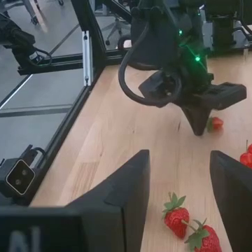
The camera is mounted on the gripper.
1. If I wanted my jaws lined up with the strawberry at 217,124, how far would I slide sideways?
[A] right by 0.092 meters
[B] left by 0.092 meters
A
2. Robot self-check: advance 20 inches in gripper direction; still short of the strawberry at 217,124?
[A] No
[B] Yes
A
